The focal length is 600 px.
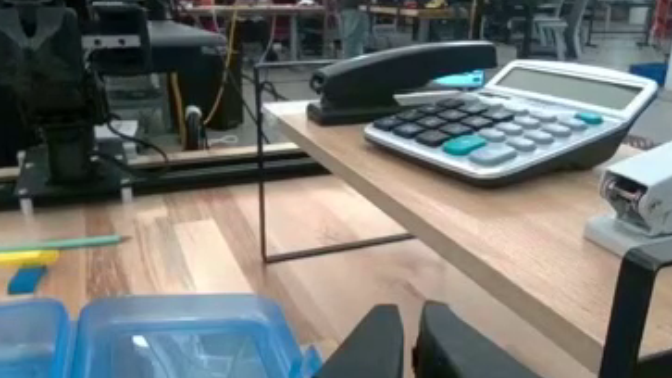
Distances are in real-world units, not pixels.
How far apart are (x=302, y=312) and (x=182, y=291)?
111 millimetres

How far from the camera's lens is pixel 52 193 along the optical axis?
70.0 cm

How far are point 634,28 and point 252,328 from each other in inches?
174.89

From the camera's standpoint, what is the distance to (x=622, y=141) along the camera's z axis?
1.233 feet

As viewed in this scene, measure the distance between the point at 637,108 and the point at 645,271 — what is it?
23.6cm

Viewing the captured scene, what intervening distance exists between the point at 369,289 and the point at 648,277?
1.227 ft

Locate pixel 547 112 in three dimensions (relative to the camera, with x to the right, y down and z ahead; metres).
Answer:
(0.133, -0.048, 0.377)

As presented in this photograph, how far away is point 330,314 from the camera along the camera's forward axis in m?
0.485

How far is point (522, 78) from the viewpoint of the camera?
43.3cm

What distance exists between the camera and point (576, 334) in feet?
0.629

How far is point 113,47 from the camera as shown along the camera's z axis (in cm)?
57.2

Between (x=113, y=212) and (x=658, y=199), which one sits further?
(x=113, y=212)

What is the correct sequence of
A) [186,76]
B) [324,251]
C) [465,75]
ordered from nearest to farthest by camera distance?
[465,75]
[324,251]
[186,76]

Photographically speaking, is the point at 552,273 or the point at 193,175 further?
the point at 193,175

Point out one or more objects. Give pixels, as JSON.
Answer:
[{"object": "thin slit", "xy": [411, 327]}]

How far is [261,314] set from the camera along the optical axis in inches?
18.33

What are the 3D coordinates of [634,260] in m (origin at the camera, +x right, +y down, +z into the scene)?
(0.082, 0.020, 0.161)

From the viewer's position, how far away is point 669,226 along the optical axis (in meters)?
0.235
